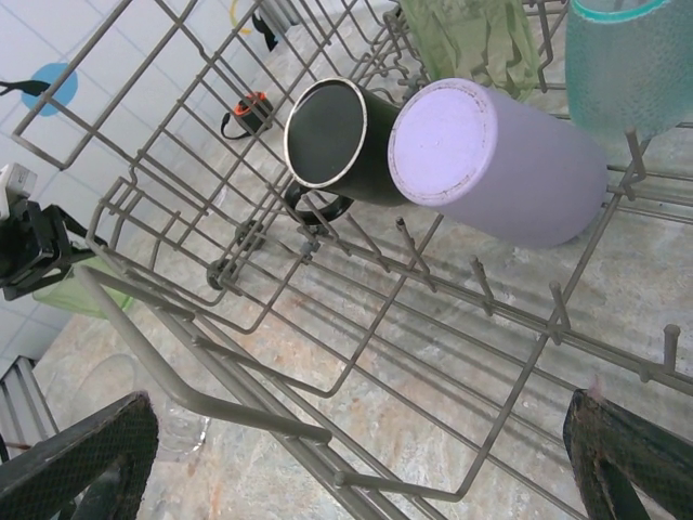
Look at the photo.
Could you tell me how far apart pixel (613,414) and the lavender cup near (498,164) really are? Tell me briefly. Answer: About 5.1 in apart.
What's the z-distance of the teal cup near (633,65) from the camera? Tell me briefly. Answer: Around 8.7 in.
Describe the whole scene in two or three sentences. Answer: A grey wire rack with upright prongs sits tilted in the view on a mottled beige and grey surface, with black, lavender, green and teal cups toward the top. A white tiled wall is behind it, and another dark gripper-like device is at the left edge. The camera's own dark gripper fingers show in the two lower corners.
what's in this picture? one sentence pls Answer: A wrist camera view of a grey wire dish rack holding several cups on a mottled stone-look surface, with dark gripper fingers at the bottom corners.
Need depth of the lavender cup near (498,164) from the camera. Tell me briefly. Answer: Roughly 7.3 in from the viewpoint.
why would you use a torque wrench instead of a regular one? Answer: It lets you tighten a fastener to a set torque so it's neither too loose nor overtightened.
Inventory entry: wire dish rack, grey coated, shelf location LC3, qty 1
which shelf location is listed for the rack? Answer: Shelf location LC3
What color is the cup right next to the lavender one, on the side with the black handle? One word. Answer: Black
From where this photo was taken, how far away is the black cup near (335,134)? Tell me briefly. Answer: Around 11.7 in.
